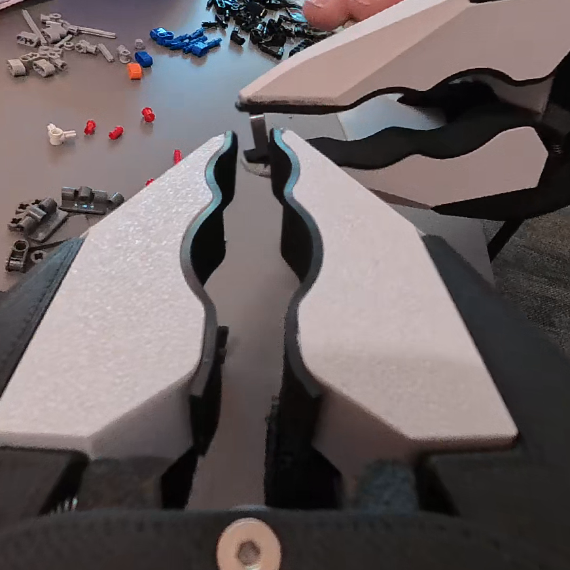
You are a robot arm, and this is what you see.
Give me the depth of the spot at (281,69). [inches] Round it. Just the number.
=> 5
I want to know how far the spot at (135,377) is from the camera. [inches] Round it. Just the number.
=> 3
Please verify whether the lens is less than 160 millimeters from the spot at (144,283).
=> Yes.
